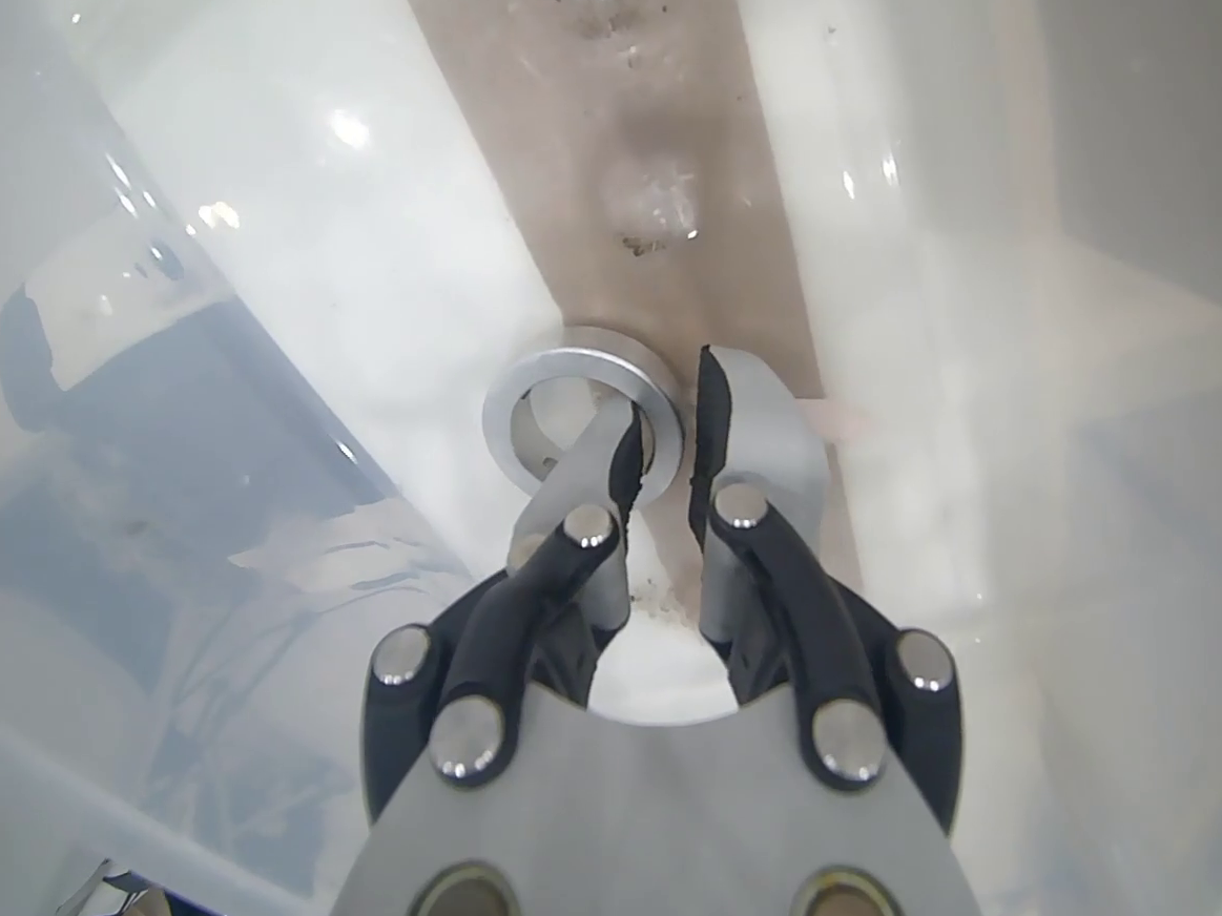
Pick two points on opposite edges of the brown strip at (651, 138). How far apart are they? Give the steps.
Physical size ≈ 5.6 cm
Edge pixels: (497, 179), (761, 110)
Size in the image = √((761 - 497)² + (179 - 110)²) = 273 px
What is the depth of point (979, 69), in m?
0.091
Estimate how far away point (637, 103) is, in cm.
9.8
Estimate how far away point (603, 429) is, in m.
0.113
